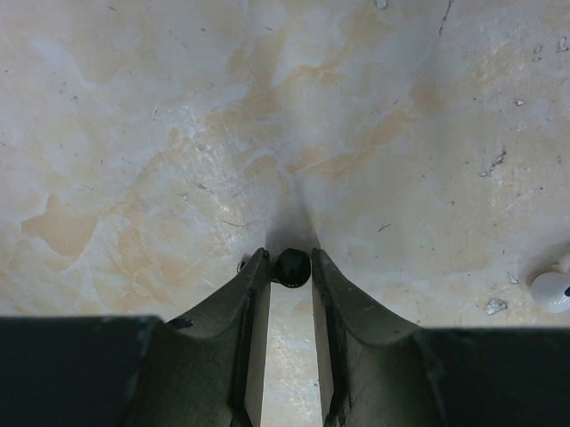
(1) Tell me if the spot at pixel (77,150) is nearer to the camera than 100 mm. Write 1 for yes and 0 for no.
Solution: 0
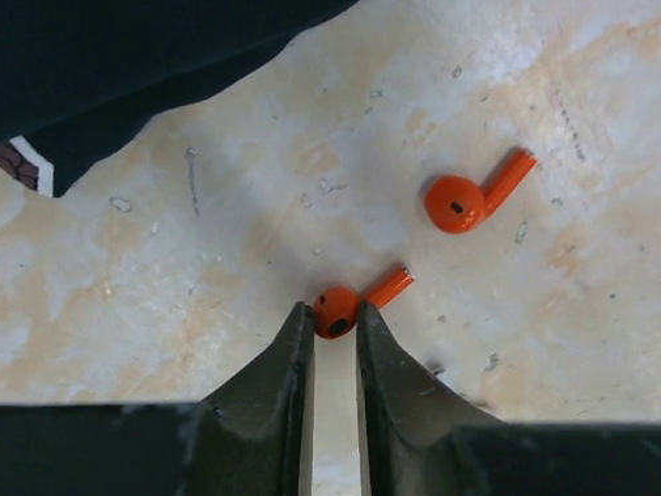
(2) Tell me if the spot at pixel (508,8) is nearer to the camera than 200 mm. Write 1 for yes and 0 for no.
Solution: 1
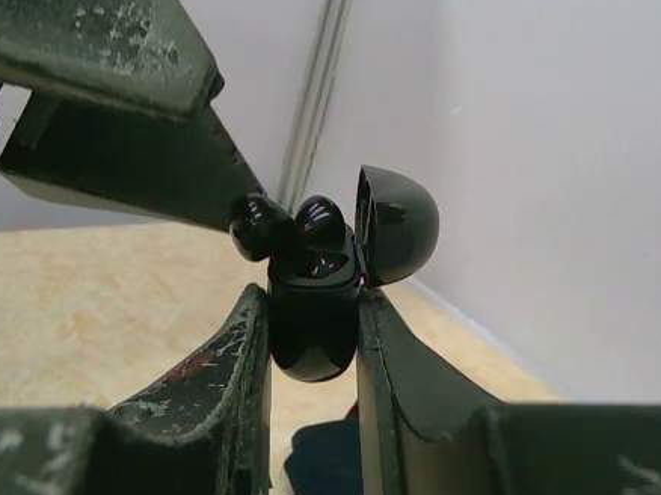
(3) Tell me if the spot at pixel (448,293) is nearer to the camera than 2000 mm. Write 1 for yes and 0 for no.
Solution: 1
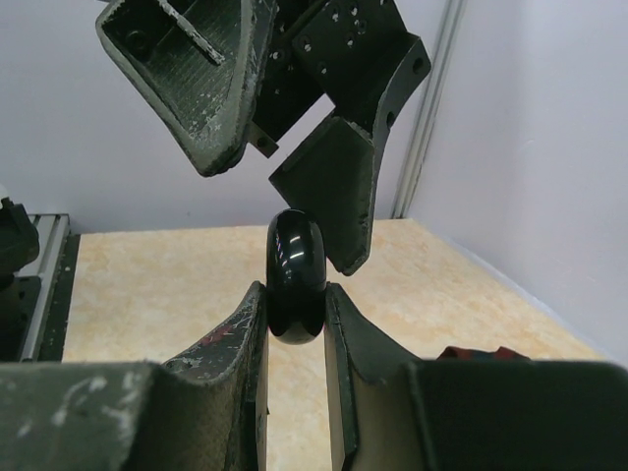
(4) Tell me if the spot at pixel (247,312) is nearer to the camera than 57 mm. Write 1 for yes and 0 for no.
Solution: 0
